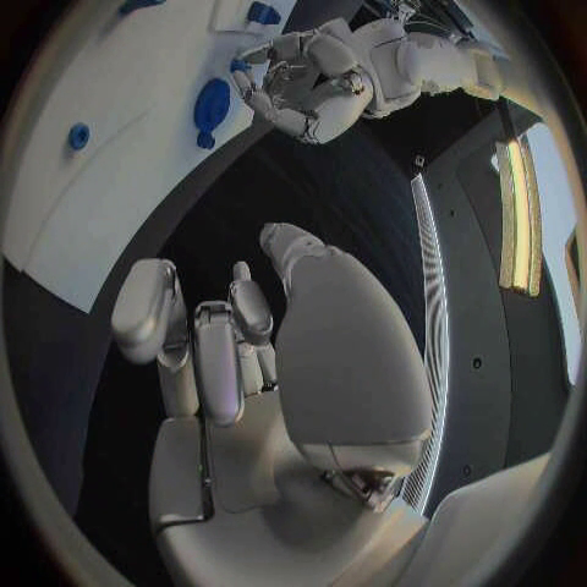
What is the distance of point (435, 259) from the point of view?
5.033 ft

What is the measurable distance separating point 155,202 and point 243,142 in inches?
10.43

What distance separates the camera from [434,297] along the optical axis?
4.748 ft

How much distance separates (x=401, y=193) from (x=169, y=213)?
246.3 cm

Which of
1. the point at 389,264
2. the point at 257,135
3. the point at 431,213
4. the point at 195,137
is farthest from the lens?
the point at 431,213

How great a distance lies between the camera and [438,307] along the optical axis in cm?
137.2

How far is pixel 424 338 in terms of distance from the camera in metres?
1.415

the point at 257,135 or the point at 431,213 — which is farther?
the point at 431,213

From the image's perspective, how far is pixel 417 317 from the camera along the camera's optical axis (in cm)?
137.8

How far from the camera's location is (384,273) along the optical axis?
1169mm

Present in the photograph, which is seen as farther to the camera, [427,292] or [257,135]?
[427,292]

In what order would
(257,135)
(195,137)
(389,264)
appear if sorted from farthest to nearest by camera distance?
(389,264), (257,135), (195,137)

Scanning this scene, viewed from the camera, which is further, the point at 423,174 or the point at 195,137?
the point at 423,174

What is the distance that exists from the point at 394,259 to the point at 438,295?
31.06 inches

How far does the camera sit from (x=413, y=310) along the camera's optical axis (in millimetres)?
1352

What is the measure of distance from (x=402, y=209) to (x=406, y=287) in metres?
0.882

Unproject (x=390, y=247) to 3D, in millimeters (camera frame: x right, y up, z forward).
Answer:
(898, 321, 1293)

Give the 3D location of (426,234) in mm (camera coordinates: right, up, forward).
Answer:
(1836, 631, 1725)

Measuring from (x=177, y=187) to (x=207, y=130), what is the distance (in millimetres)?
89

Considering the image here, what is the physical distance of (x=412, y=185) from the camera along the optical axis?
2.068 meters

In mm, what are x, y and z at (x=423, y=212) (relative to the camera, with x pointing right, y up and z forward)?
(1922, 927, 1804)

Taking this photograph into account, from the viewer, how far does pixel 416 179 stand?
79.25 inches

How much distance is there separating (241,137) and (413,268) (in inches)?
74.67
